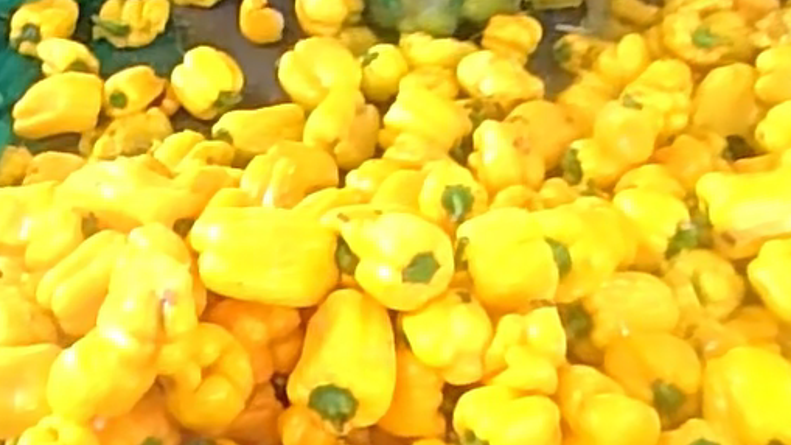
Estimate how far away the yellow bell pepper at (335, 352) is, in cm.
80.7
